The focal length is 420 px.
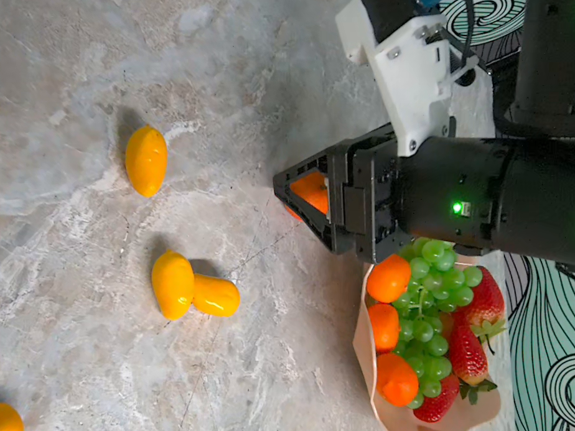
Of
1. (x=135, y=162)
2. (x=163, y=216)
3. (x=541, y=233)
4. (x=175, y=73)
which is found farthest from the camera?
(x=175, y=73)

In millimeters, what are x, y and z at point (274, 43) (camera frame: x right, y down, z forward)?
(-13, -130, 372)

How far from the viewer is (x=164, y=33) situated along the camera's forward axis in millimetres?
293

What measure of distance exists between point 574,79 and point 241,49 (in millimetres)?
226

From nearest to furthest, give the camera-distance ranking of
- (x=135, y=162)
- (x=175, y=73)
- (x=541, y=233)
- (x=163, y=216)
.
(x=541, y=233) → (x=135, y=162) → (x=163, y=216) → (x=175, y=73)

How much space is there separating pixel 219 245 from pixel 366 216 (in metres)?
0.10

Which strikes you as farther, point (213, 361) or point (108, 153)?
point (213, 361)

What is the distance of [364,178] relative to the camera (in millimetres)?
250

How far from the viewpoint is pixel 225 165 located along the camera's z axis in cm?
31.2

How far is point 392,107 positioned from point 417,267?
7.12 inches

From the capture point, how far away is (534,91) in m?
0.20

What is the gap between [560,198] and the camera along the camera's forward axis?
208 millimetres

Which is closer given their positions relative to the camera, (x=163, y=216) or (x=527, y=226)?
(x=527, y=226)

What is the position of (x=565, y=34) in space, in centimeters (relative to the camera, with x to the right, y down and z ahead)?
(10.9, -6.5, 18.9)

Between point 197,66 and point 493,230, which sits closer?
point 493,230

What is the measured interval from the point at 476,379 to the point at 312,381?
0.529 ft

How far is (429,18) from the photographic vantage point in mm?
257

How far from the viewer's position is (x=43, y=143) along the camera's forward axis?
224 millimetres

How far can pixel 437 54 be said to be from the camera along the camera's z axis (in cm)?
26.7

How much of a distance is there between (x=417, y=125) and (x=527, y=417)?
2.129 ft

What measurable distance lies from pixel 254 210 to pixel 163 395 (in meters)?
0.14

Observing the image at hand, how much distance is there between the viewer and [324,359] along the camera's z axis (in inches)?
14.04

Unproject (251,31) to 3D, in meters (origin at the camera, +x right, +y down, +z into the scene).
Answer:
(-0.031, -0.133, 0.354)
